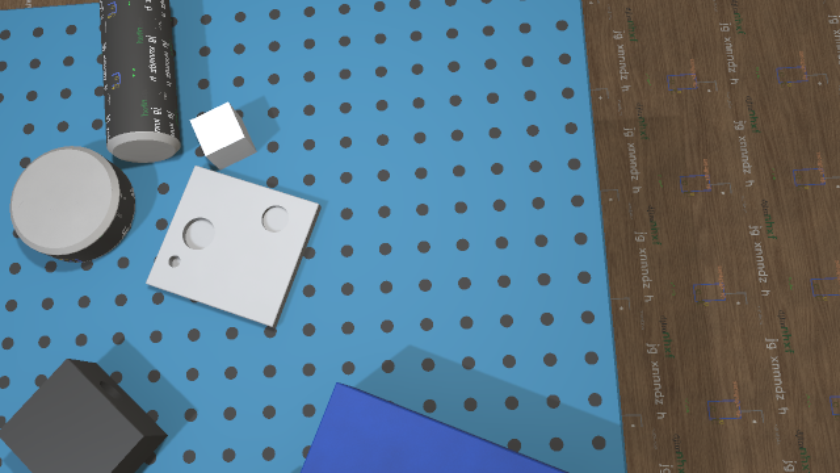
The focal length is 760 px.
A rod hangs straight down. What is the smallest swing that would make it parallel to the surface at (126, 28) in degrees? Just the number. 83
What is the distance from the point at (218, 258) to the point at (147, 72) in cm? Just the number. 14.8
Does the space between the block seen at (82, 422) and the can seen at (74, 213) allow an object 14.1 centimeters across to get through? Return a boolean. False
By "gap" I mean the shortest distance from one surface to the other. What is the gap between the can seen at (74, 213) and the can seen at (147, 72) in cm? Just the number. 0.6
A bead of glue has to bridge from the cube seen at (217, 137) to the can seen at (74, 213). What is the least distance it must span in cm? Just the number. 6.7
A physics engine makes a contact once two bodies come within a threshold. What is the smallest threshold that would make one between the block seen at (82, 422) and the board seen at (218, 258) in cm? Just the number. 6.9
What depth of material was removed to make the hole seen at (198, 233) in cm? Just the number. 0.6
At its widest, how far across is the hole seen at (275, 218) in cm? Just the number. 2.1
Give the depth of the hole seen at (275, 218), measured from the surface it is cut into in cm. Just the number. 0.4
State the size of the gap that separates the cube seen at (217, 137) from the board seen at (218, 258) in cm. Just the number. 0.4
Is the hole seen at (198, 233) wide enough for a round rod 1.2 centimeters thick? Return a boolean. True
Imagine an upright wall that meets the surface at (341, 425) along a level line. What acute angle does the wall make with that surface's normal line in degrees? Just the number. 0
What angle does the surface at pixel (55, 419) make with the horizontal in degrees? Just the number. 0
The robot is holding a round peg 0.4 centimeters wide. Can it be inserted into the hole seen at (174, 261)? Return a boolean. True
